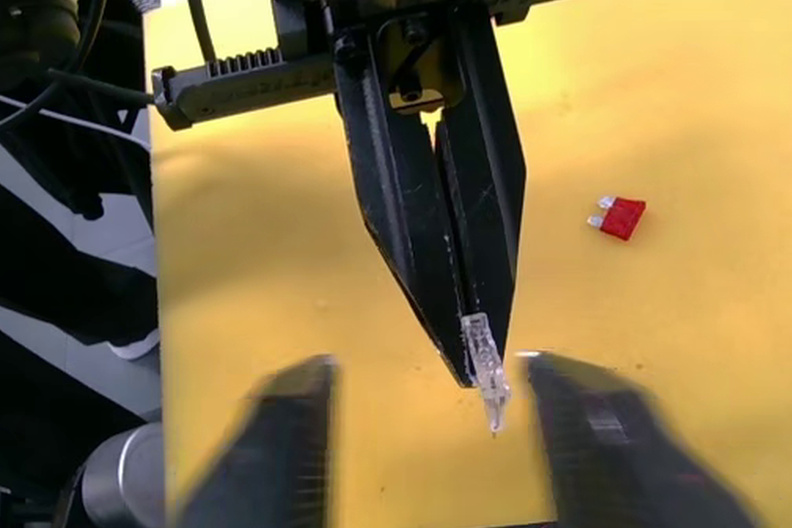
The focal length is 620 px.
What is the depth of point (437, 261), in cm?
10.8
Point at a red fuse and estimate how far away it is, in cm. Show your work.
Pixel: (623, 217)
Opposite edges: (597, 204), (637, 223)
Size in pixels = sqrt((637 - 597)**2 + (223 - 204)**2) = 44 px
Physical size ~ 1.8 cm
Distance = focal length * physical size / size in pixels = 620 * 1.8 / 44 = 25.4 cm
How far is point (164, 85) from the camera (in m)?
0.140
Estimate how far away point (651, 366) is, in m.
0.222
